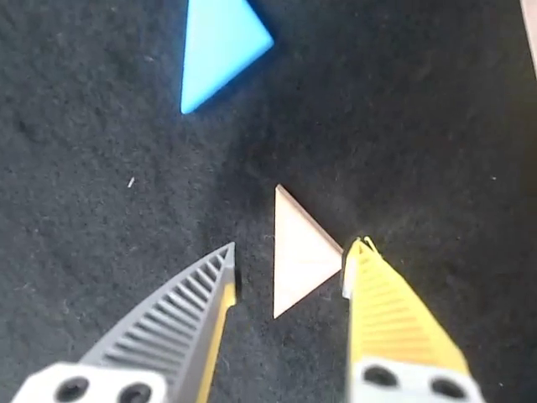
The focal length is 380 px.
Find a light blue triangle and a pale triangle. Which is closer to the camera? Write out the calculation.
Light blue triangle: at (220, 46), depth ≈ 10.5 cm
Pale triangle: at (301, 256), depth ≈ 13.5 cm
Compare the depths: 10.5 < 13.5
Answer: light blue triangle
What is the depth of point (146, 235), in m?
0.14
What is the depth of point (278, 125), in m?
0.12
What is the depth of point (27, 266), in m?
0.15
